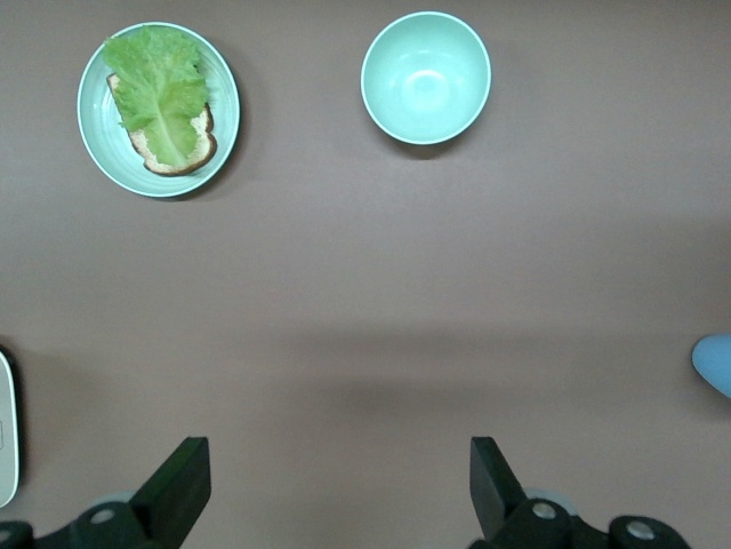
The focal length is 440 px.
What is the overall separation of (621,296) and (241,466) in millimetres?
519

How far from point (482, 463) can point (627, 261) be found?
1.541ft

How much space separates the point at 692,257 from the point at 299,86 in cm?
49.8

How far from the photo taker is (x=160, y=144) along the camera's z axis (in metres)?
0.505

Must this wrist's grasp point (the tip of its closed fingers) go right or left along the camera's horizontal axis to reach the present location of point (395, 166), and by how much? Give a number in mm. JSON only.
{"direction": "right", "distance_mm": 42}

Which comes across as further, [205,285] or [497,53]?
[205,285]

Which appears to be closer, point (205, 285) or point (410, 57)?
point (410, 57)

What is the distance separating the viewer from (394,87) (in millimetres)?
501

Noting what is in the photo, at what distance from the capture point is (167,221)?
0.553 m

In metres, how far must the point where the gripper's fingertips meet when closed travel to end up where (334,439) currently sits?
0.425

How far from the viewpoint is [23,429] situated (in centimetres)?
60.0

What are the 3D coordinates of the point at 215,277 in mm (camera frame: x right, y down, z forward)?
(-193, -3, 555)

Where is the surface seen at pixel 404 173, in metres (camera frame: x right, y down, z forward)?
(0.042, -0.125, 0.522)

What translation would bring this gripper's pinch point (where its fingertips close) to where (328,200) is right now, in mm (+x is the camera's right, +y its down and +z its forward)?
(-39, -157, 369)

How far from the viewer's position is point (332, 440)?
563mm

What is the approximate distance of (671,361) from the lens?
51.8cm

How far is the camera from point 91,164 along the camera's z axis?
55.4 centimetres

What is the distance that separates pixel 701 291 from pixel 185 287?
24.40 inches

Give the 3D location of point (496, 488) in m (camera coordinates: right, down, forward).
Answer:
(0.034, 0.056, 0.117)

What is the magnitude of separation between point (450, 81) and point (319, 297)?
0.962 feet

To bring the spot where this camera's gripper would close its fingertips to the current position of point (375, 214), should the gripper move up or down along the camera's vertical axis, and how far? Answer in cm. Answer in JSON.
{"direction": "up", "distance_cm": 14.0}

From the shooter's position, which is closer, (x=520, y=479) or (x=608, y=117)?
(x=608, y=117)

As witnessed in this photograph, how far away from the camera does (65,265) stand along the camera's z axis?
0.571m

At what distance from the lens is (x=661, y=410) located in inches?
20.66

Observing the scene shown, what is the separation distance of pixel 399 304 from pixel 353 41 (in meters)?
0.313
